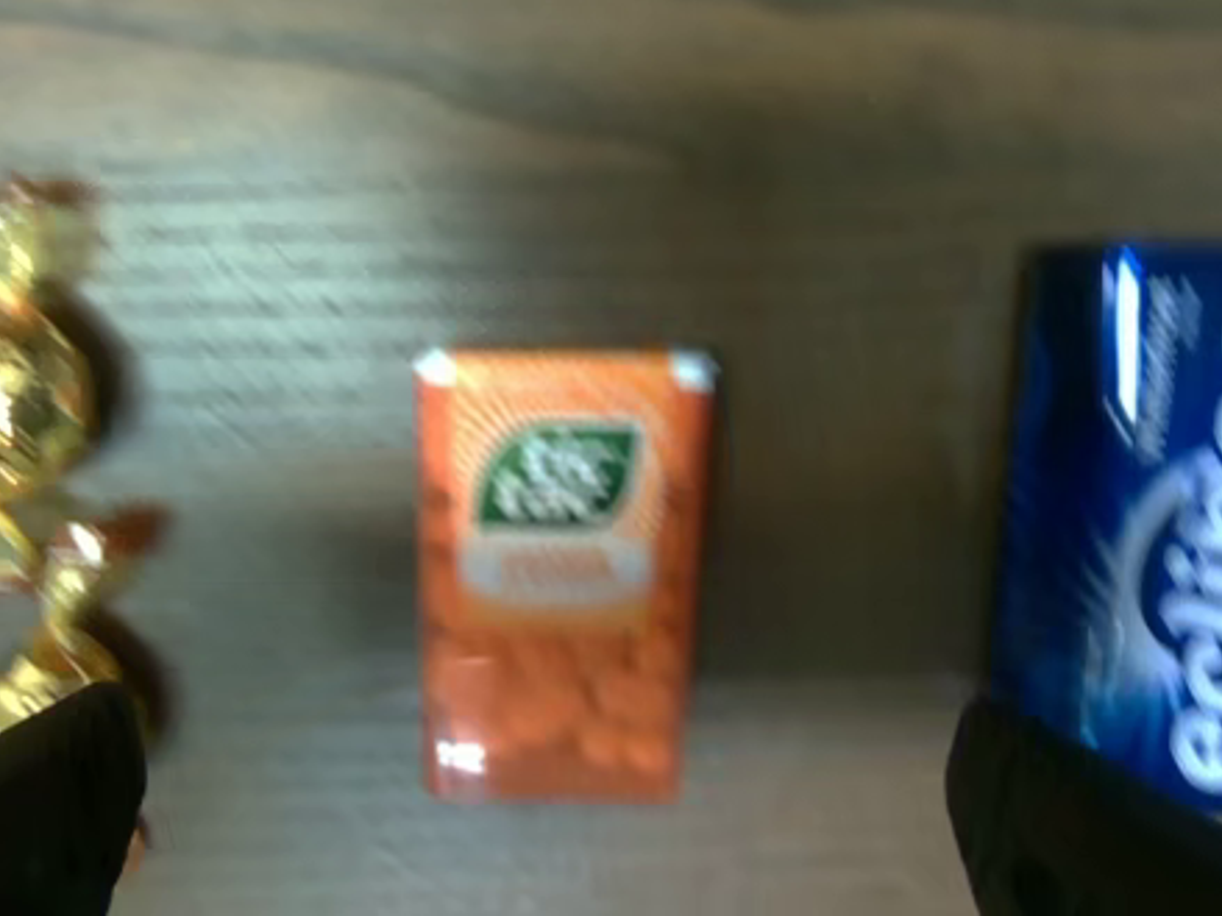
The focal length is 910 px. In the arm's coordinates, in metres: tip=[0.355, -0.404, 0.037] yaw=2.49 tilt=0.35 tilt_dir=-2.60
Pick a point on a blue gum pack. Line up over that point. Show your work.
Blue gum pack: pixel (1195, 530)
Going straight down, the gripper lands at: (514, 653)
Error right in the image ≈ 0.084 m
Error up in the image ≈ 0.020 m
Image right, in the arm's axes = (cos(yaw), sin(yaw)) = (cos(2.49), sin(2.49)) = (-0.795, 0.606)
Image up, in the arm's axes = (-sin(yaw), cos(yaw)) = (-0.606, -0.795)
Move = error right × image right + error up × image up = 0.084 × (-0.795, 0.606) + 0.020 × (-0.606, -0.795) = (-0.079, 0.035) m
New position = tip + move = (0.355, -0.404) + (-0.079, 0.035) = (0.276, -0.369) m
Length of the move = √((-0.079)² + 0.035²) = 0.086 m
Lined up before the move (within 0.02 m)? 0.086 ≥ 0.02, so no
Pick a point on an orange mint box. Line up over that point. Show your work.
Orange mint box: pixel (555, 572)
Going straight down, the gripper lands at: (514, 653)
Error right in the image ≈ 0.005 m
Error up in the image ≈ 0.011 m
Image right, in the arm's axes = (cos(yaw), sin(yaw)) = (cos(2.49), sin(2.49)) = (-0.795, 0.606)
Image up, in the arm's axes = (-sin(yaw), cos(yaw)) = (-0.606, -0.795)
Move = error right × image right + error up × image up = 0.005 × (-0.795, 0.606) + 0.011 × (-0.606, -0.795) = (-0.011, -0.006) m
New position = tip + move = (0.355, -0.404) + (-0.011, -0.006) = (0.344, -0.410) m
Length of the move = √((-0.011)² + (-0.006)²) = 0.013 m
Lined up before the move (within 0.02 m)? 0.013 < 0.02, so yes
